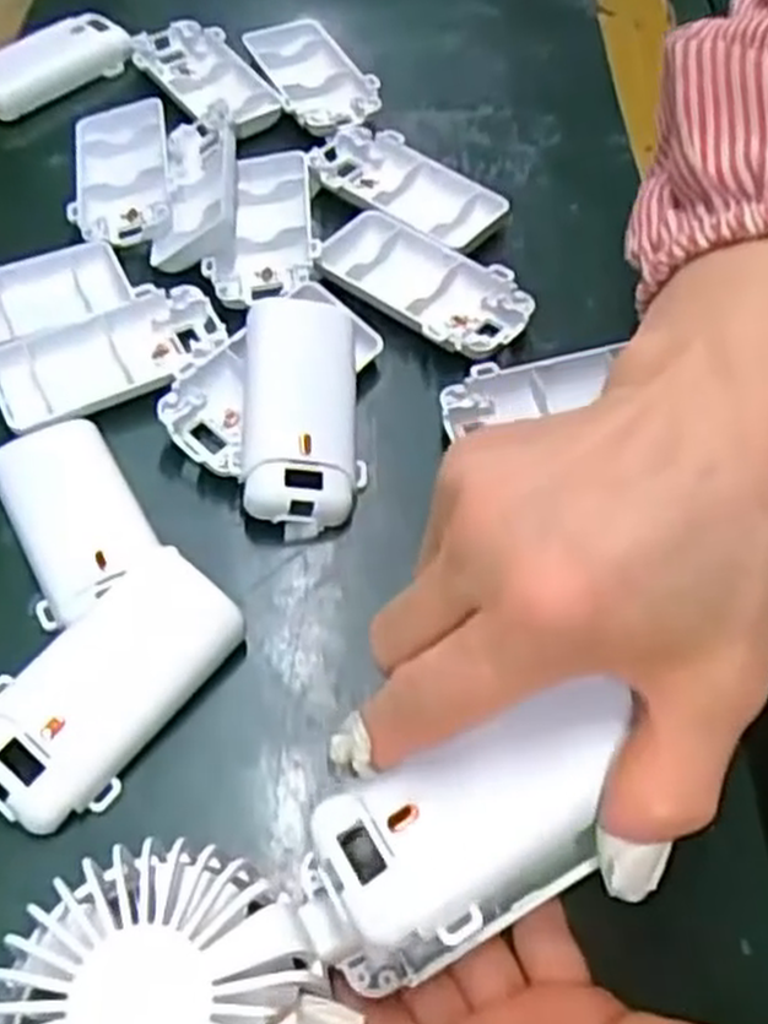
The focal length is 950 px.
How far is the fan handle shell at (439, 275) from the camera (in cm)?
41.0
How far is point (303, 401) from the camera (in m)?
0.354
